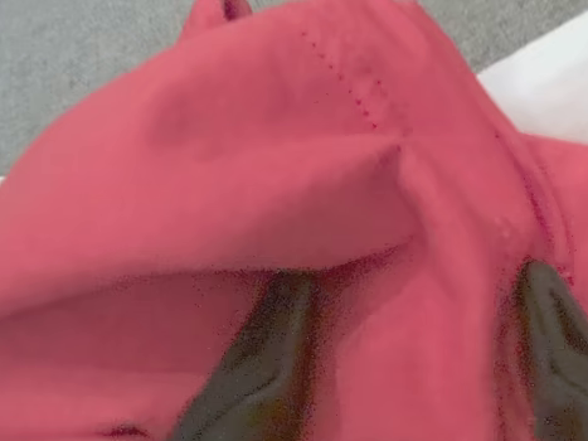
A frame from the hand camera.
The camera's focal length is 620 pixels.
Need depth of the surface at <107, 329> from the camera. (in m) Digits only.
0.093
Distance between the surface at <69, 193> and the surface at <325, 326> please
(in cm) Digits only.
4.1
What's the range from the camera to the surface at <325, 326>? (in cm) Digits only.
9.4
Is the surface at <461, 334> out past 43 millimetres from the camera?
yes
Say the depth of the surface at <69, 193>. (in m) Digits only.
0.094
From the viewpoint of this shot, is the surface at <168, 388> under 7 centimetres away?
no
